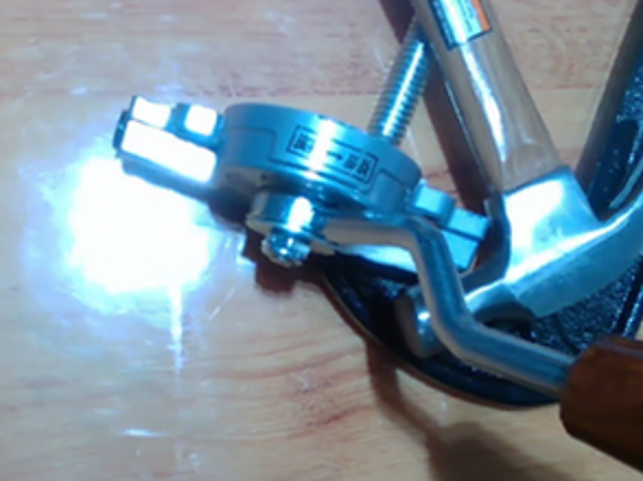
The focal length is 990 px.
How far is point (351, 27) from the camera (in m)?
0.420
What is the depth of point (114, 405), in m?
0.421
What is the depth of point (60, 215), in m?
0.418
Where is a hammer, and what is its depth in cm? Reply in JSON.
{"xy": [567, 252], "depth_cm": 38.1}
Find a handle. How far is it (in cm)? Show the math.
Pixel: (510, 136)
Endpoints: (453, 96), (517, 68)
Size in the image = sqrt((517 - 453)**2 + (96 - 68)**2) = 70 px
True size ~ 2.6 cm
Depth = focal length * true size / size in the image = 990 * 2.6 / 70 = 36.8 cm
